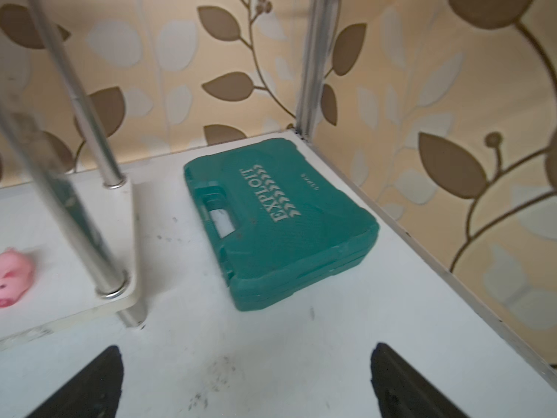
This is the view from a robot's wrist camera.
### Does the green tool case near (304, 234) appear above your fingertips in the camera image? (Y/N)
Y.

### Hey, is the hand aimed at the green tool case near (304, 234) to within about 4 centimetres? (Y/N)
N

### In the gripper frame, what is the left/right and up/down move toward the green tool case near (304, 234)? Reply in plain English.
The in-plane displacement from the gripper axis to the green tool case near (304, 234) amounts to 7.0 centimetres right and 5.5 centimetres down.

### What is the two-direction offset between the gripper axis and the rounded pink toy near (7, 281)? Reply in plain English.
The in-plane displacement from the gripper axis to the rounded pink toy near (7, 281) amounts to 22.2 centimetres left and 6.5 centimetres down.

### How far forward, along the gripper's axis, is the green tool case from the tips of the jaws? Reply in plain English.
The forward distance from the fingertips along the approach axis to the green tool case is 18.8 centimetres.

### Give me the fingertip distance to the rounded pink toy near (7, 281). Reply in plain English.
From the end effector fingertips to the rounded pink toy near (7, 281) it is 26.1 centimetres.

